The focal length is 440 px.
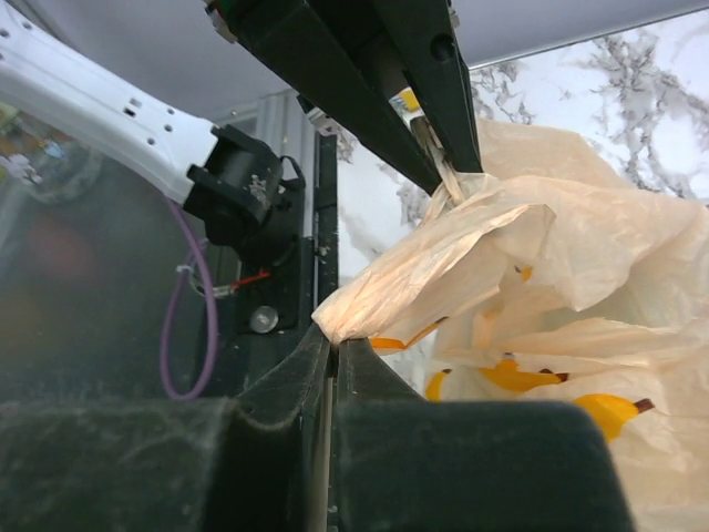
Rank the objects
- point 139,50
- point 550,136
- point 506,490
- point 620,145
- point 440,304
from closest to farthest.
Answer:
point 506,490 < point 440,304 < point 550,136 < point 620,145 < point 139,50

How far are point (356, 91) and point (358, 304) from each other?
0.071 metres

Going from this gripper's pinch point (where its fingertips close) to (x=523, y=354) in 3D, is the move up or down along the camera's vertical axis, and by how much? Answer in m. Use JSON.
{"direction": "down", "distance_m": 0.022}

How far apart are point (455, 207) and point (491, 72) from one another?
18.49 inches

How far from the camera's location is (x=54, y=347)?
1.681ft

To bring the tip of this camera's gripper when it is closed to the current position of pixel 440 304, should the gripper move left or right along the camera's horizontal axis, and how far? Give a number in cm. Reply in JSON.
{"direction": "right", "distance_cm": 3.3}

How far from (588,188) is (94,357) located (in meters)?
0.512

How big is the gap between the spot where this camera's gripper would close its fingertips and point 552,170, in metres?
0.134

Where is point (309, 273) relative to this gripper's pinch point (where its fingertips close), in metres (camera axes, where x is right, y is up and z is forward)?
(-0.045, 0.014, 0.315)

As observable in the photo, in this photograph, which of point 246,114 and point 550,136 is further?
point 246,114

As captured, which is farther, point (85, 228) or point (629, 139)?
point (85, 228)

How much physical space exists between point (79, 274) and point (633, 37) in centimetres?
75.1

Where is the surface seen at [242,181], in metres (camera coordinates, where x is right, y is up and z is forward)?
(-0.099, 0.075, 0.372)

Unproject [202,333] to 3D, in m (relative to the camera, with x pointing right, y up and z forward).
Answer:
(-0.164, -0.068, 0.460)

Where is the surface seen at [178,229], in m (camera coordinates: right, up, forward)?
(-0.227, 0.049, 0.552)

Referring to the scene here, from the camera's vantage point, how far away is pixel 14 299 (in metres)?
0.578

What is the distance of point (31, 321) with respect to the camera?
21.52 inches

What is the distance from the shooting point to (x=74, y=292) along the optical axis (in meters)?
0.552

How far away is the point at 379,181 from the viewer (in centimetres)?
50.5

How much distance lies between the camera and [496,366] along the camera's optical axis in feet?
0.733

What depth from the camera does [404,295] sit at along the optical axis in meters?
0.126

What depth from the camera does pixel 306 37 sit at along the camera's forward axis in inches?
4.95

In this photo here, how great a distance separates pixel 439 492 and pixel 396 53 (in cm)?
15.0

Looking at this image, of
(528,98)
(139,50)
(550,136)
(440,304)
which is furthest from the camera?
(139,50)

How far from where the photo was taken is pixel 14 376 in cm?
50.6

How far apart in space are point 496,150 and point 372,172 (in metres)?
0.320

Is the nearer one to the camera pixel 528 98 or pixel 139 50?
pixel 528 98
